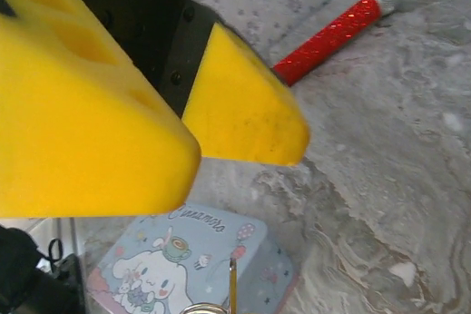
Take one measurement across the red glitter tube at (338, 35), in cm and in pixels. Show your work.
Physical span ≈ 3.9 cm
Edge pixels: (329, 23), (345, 43)
Apparent span = √((345 - 329)² + (43 - 23)²) = 26 px
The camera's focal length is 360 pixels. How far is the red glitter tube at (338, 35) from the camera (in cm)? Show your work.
Distance = focal length × physical span / apparent span = 360 × 3.9 / 26 = 54.0 cm
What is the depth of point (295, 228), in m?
0.371
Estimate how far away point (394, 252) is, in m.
0.299
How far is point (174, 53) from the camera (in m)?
0.152
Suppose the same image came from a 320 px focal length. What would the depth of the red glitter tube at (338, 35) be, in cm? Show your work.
Distance = focal length × physical span / apparent span = 320 × 3.9 / 26 = 48.0 cm
